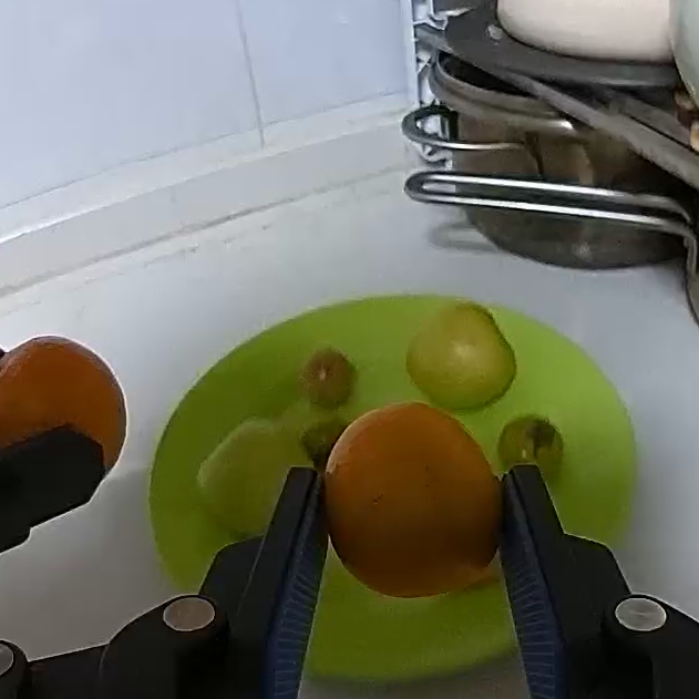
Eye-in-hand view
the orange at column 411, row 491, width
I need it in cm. 3.0 centimetres
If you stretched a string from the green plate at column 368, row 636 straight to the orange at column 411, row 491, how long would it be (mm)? 153 millimetres
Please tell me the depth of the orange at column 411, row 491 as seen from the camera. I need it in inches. 4.4 inches
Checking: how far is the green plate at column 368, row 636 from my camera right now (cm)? 23.2 centimetres
